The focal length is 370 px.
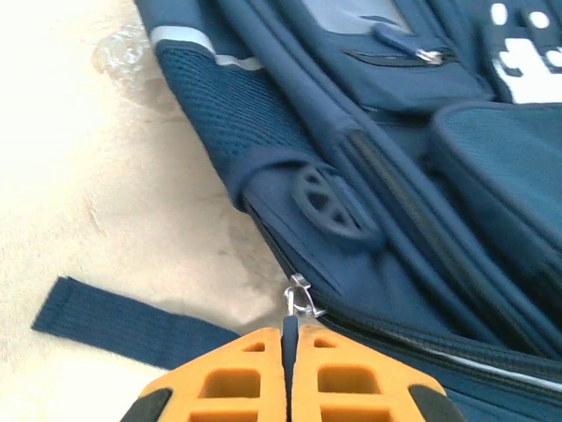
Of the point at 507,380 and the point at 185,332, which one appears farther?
the point at 185,332

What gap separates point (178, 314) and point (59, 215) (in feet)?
0.254

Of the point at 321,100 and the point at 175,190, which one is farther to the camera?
the point at 175,190

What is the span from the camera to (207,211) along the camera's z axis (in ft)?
0.670

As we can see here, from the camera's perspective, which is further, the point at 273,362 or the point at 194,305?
the point at 194,305

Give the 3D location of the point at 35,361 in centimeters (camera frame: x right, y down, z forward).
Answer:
(-10.6, 6.5, 15.7)

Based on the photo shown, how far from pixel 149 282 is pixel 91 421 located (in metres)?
0.063

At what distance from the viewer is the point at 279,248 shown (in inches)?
5.10

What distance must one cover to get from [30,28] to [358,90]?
0.640ft

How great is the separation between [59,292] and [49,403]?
0.046 metres

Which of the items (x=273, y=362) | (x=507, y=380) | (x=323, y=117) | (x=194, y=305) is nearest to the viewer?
(x=273, y=362)

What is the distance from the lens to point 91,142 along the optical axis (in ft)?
0.653

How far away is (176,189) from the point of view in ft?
0.669

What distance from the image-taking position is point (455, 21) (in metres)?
0.241

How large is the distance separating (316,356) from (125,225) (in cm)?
14.6

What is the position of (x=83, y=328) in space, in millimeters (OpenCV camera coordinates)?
(-90, 54, 166)

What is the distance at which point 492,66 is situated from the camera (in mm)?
231

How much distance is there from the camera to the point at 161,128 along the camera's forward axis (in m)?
0.214

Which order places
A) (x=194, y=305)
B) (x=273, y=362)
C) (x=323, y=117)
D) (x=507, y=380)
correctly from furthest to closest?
1. (x=194, y=305)
2. (x=323, y=117)
3. (x=507, y=380)
4. (x=273, y=362)

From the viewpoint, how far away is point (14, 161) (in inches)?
7.23

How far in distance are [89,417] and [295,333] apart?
4.96 inches

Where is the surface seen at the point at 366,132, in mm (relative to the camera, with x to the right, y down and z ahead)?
(33, -31, 142)

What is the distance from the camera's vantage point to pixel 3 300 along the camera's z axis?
6.36 inches
